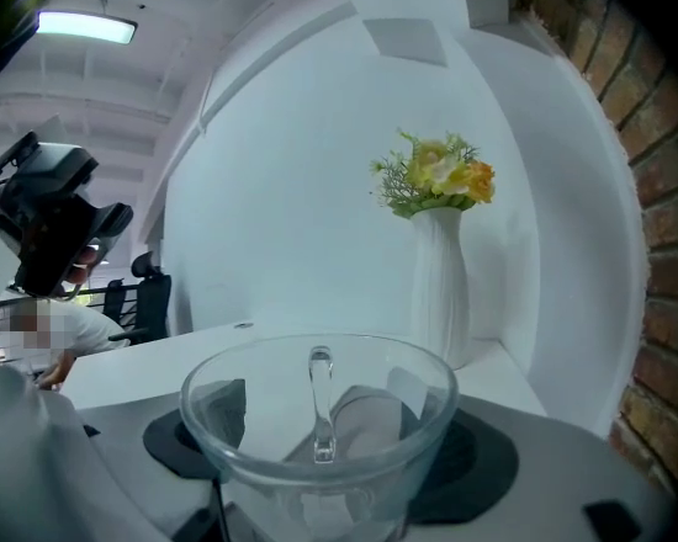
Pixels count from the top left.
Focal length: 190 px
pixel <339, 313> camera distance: 19.5 inches
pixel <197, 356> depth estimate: 12.3 inches
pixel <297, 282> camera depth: 22.2 inches
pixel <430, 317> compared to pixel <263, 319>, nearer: Pixel <430, 317>
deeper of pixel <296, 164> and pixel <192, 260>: Pixel <192, 260>
